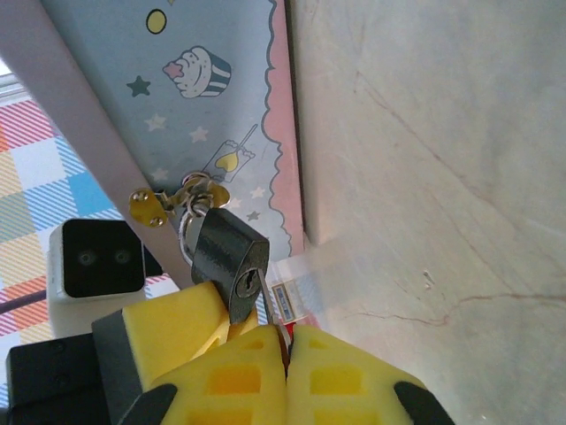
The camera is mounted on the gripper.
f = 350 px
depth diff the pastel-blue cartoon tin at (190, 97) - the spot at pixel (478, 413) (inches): 1.5
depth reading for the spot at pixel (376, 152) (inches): 3.3
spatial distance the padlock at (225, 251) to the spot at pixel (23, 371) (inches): 3.9
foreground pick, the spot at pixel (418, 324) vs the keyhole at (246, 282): spot at pixel (418, 324)
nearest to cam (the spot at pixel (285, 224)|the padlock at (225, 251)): padlock at (225, 251)
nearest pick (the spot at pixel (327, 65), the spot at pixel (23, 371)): spot at pixel (327, 65)
